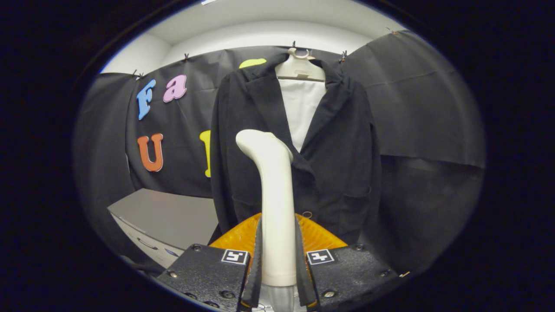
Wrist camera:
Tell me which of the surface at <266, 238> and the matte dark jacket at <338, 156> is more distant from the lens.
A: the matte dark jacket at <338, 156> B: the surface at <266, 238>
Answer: A
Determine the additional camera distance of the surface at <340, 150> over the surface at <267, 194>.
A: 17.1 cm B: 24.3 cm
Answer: A
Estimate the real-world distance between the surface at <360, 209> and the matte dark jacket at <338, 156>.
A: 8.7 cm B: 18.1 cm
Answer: B
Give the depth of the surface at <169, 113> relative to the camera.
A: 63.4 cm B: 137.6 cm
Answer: A
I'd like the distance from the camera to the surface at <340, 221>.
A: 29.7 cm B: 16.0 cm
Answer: A
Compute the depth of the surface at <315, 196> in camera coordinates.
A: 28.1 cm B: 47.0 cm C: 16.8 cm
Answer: A
